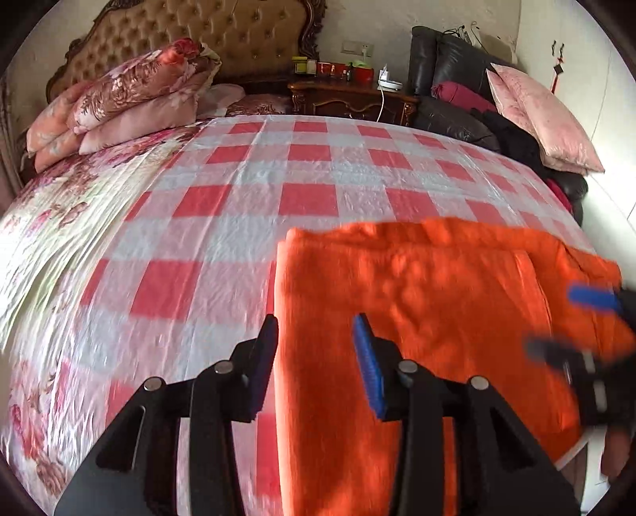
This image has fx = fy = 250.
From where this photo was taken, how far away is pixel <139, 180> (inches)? I'd estimate 20 in.
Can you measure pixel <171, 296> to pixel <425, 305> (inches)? Roughly 7 in in a straight line.
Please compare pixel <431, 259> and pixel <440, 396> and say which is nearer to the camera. Pixel <440, 396>, by the look of it.
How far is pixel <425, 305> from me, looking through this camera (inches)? Close to 6 in.
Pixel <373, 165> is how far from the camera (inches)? Its depth is about 12 in.
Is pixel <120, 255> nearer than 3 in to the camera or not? No
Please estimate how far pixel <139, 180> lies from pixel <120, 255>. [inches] Somewhere around 18 in.
